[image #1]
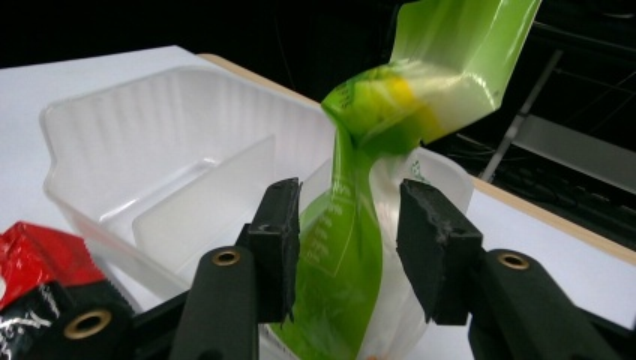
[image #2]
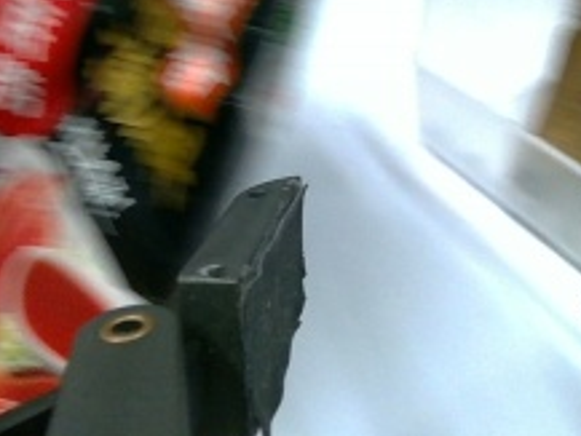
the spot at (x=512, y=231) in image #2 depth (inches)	9.9
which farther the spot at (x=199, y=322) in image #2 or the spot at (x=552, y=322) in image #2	spot at (x=552, y=322) in image #2
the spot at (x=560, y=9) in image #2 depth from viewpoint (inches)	12.6
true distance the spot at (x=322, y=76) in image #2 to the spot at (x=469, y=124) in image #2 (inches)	5.5
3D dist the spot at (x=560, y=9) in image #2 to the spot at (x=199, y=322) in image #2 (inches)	13.0
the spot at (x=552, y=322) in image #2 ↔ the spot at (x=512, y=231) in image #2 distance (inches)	2.0
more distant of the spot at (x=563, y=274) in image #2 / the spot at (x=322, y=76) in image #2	spot at (x=322, y=76) in image #2
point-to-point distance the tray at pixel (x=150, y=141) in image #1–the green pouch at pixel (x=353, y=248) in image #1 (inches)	8.2
